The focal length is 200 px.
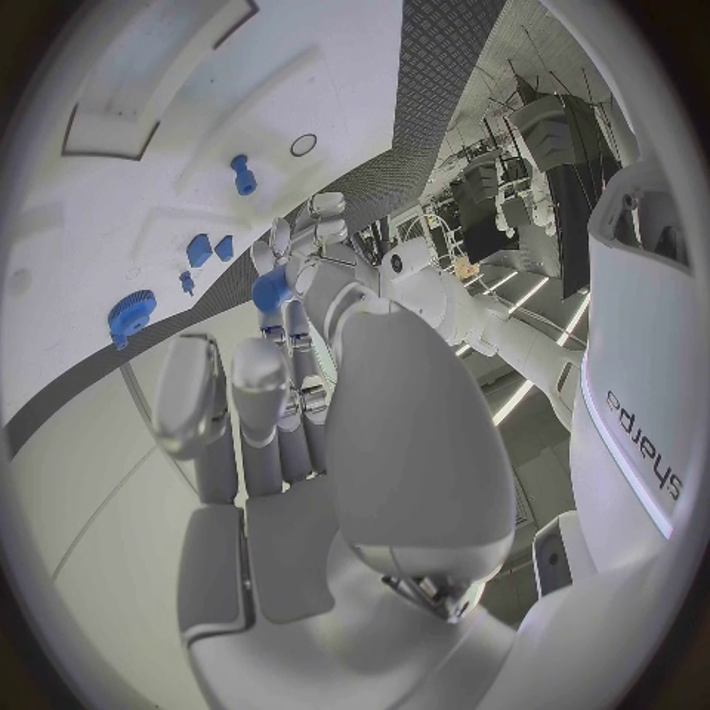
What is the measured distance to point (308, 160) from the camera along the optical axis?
5.54 inches

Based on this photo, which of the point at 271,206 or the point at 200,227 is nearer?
the point at 200,227

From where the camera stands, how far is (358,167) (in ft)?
0.681

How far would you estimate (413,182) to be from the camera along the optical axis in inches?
13.38

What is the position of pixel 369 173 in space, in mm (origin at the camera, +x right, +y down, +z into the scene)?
(28, -203, 234)

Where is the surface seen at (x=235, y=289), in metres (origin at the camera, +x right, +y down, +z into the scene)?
(-0.257, -0.120, 0.400)

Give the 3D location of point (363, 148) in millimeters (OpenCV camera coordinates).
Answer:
(15, -169, 161)

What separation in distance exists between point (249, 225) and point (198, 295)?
0.170 m

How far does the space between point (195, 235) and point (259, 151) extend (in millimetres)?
89

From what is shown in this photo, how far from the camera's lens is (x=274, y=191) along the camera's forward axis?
158mm

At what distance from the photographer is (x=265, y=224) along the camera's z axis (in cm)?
21.1

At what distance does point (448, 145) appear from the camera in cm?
135.3

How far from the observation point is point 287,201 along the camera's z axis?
192 millimetres

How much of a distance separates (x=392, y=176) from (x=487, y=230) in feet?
8.088

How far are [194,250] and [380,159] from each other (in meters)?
0.229

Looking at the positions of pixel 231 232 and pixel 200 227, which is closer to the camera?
pixel 200 227

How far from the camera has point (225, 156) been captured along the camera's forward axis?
0.286 feet

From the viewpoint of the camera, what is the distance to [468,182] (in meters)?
1.334

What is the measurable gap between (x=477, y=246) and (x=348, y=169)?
254.0 cm

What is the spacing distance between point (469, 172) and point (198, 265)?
80.84 inches
